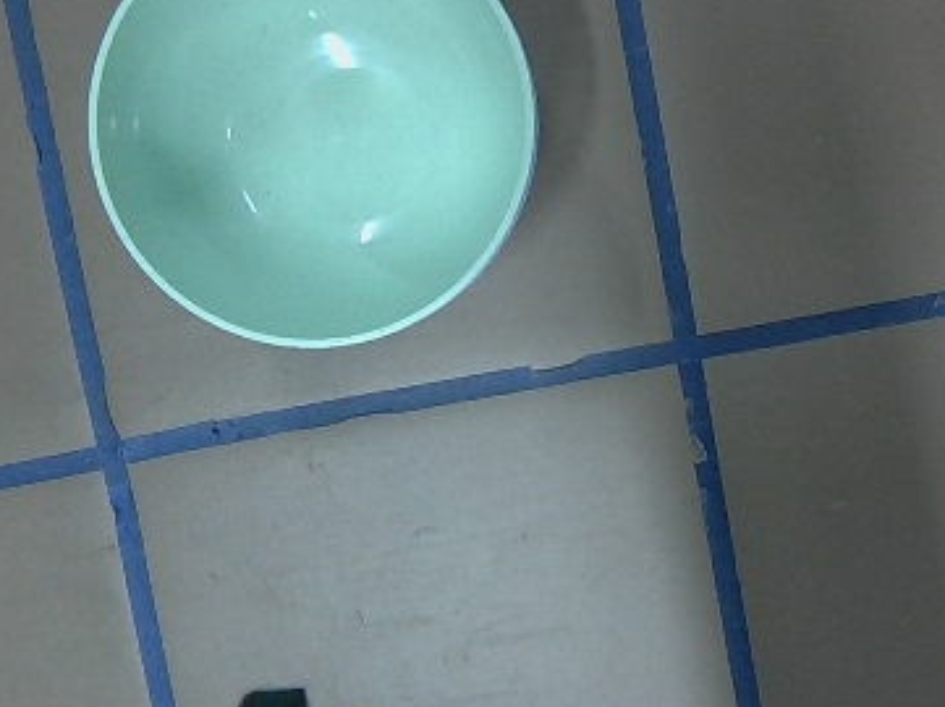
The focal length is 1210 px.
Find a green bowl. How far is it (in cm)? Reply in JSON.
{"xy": [312, 106], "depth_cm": 47.4}
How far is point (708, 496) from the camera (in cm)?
49.4
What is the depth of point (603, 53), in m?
0.483
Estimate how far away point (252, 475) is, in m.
0.499
